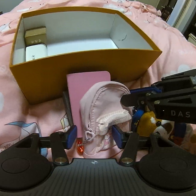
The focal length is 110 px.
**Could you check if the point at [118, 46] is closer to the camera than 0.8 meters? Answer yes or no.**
Yes.

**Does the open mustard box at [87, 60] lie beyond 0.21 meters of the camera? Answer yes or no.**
No.

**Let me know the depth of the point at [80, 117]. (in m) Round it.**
0.15 meters.

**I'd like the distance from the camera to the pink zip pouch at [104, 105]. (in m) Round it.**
0.15 meters.

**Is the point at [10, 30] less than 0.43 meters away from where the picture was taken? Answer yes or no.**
Yes.

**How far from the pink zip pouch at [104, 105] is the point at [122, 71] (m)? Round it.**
0.11 meters.

